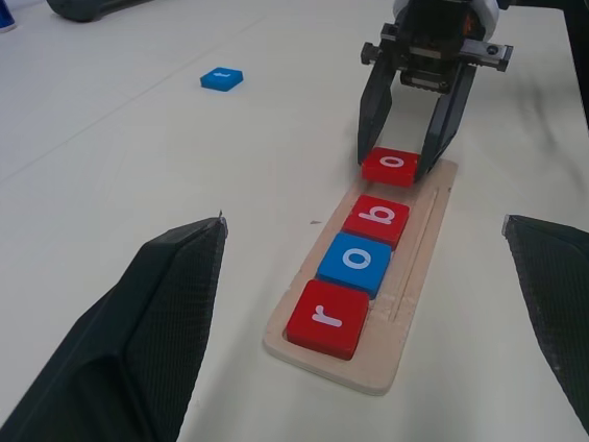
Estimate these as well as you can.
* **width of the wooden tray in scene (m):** 0.060
